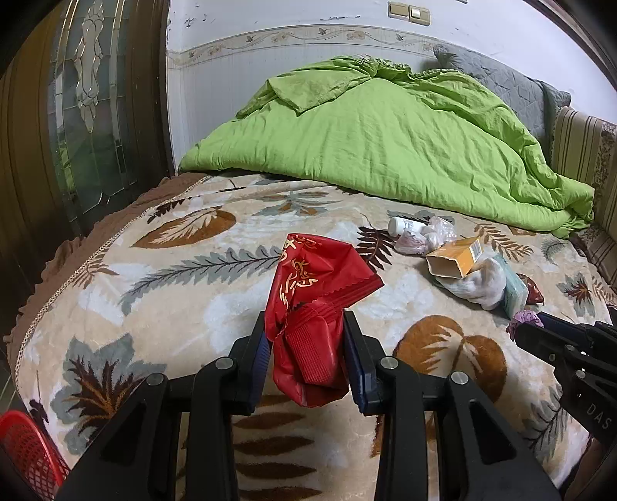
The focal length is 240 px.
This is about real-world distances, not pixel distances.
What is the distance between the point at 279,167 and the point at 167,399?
50.5 centimetres

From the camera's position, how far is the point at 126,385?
0.126m

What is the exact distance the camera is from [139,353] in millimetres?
153

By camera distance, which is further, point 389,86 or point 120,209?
point 120,209

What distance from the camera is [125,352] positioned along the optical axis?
150 mm

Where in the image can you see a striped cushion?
(579,147)

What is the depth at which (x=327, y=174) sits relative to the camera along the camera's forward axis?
484 mm

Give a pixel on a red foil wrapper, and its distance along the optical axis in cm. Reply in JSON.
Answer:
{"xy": [312, 305], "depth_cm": 10.0}

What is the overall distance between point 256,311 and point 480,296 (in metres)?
0.235

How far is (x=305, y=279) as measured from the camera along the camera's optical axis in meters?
0.108

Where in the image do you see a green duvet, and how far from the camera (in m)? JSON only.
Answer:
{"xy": [386, 131], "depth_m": 0.481}

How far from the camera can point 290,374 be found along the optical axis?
9.2 cm

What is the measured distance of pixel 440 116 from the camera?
518mm

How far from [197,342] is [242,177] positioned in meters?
0.441

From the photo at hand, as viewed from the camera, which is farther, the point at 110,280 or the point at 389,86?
the point at 389,86

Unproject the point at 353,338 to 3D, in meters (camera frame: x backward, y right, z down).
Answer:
(-0.091, 0.019, 0.033)

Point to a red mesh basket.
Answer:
(27,447)

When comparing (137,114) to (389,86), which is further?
(137,114)

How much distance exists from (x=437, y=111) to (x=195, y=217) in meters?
0.722

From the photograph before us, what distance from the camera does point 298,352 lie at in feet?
0.301

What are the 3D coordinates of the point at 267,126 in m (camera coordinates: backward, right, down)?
(-0.502, -0.096, -0.313)
